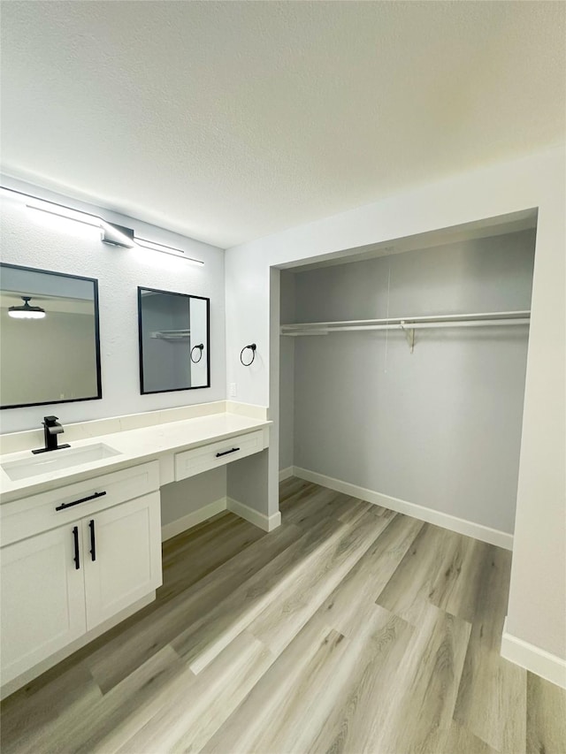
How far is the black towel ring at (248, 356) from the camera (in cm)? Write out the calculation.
Opposite edges: (249, 344), (246, 367)
True span ≈ 19.7 cm
Apparent span = √((249 - 246)² + (367 - 344)²) = 23 px
Focal length ≈ 310 px
Depth = focal length × true span / apparent span = 310 × 19.7 / 23 = 265.5 cm
